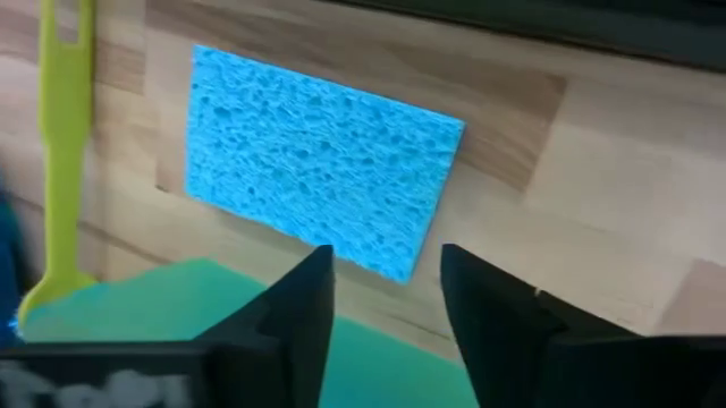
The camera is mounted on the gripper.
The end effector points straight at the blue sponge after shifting 26 mm left and 24 mm up.
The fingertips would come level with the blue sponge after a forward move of 35 mm.
